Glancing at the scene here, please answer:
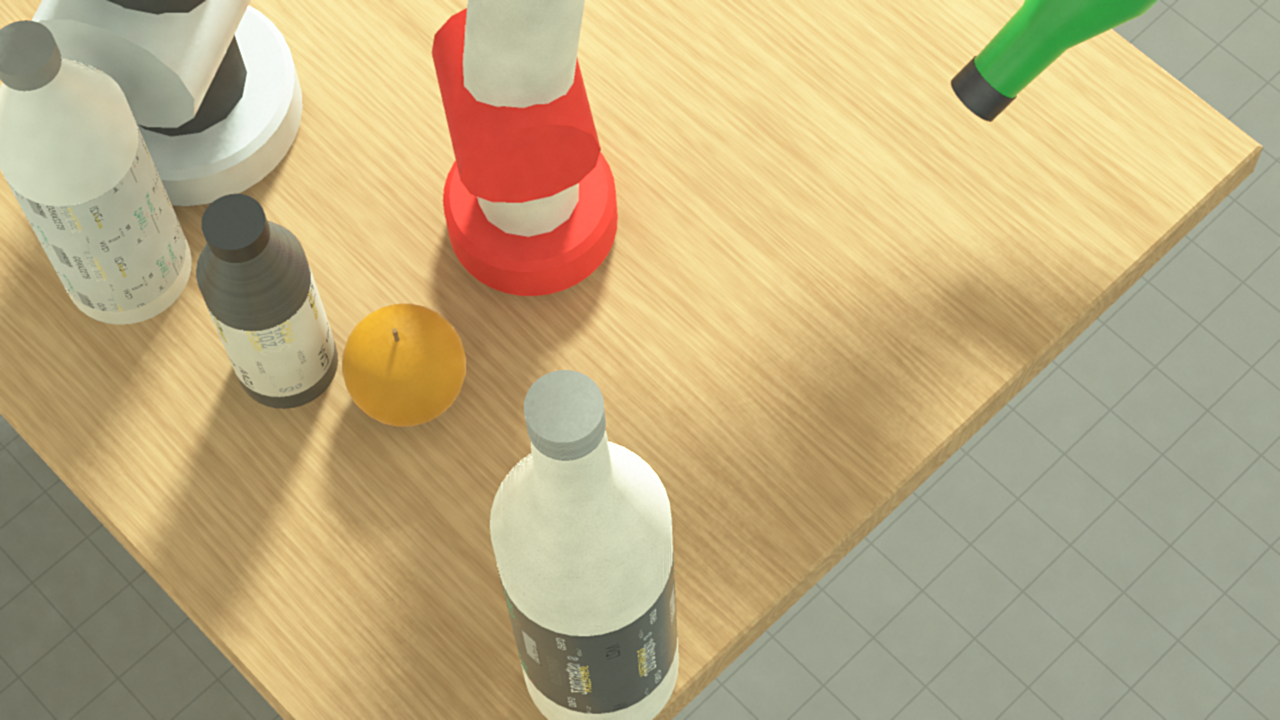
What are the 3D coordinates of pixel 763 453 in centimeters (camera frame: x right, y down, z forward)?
(6.3, 4.8, 118.8)

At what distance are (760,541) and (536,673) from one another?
6.11 inches

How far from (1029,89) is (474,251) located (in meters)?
0.321

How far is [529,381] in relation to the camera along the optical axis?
3.971ft

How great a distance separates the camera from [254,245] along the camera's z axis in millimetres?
1082

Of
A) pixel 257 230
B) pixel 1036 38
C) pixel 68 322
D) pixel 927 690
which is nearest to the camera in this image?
pixel 257 230

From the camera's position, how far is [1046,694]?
5.905ft

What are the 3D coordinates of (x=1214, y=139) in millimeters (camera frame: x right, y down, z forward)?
(311, -119, 1261)

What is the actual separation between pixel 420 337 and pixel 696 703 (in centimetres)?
71.9

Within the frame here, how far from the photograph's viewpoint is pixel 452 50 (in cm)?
112.6

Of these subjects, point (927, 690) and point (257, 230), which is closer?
point (257, 230)

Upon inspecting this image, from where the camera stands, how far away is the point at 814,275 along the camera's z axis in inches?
48.51

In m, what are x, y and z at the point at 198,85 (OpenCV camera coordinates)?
(-0.220, -0.137, 1.160)

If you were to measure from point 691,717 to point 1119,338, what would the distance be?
48.1 centimetres

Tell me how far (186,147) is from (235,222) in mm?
170

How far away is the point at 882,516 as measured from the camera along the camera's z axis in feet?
3.915

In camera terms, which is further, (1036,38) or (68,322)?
(68,322)

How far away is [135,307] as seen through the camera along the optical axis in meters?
1.218

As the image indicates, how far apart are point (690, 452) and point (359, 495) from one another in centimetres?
17.0

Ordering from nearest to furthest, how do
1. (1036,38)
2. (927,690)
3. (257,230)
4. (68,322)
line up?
(257,230) → (1036,38) → (68,322) → (927,690)

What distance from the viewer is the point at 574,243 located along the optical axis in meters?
1.205

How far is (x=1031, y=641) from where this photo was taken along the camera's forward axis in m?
1.819
